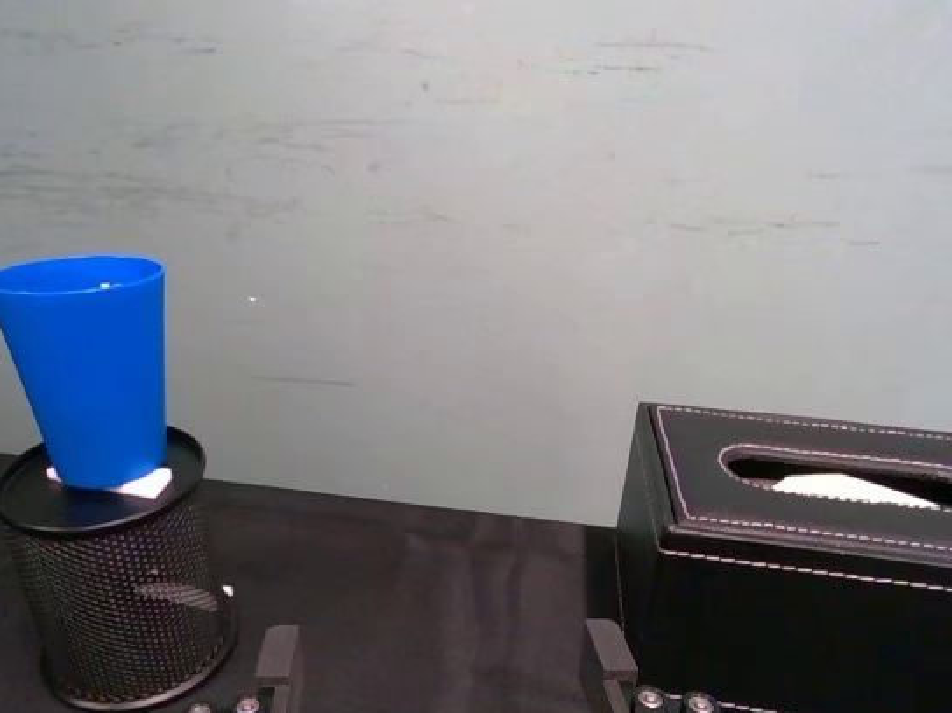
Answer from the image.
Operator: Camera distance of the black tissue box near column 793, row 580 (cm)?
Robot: Maybe 25.6 centimeters.
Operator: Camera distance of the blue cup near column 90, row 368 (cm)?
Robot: Maybe 24.4 centimeters.
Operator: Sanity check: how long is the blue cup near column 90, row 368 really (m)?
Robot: Approximately 0.093 meters.
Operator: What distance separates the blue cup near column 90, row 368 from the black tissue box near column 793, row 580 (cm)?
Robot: Somewhere around 26.9 centimeters.
